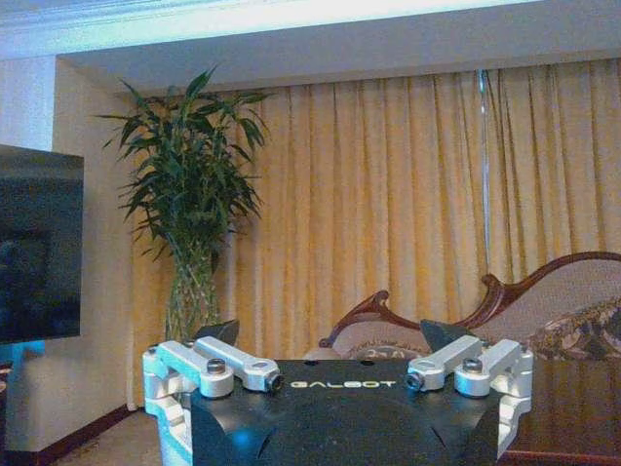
For this image, determine the depth of the spot at pixel <109, 291>.
Approx. 9 ft.
The spot at pixel <38, 297>: less than 5 ft from camera? Reply YES or NO.
NO.
Nearer to camera: the spot at pixel <325, 158>, or the spot at pixel <48, 363>?
The spot at pixel <48, 363>.
Roughly how far is the spot at pixel <403, 222> from the spot at pixel <38, 297> in the actual scene?
Approx. 7 ft.
In this picture, how far from the camera is the spot at pixel <310, 159>?
Approx. 9 ft.
Q: distance between the spot at pixel <325, 158> and the spot at pixel <48, 363>?
Approx. 7 ft.
What depth would a depth sensor at the camera report for the spot at pixel <403, 222>?
Approx. 9 ft.
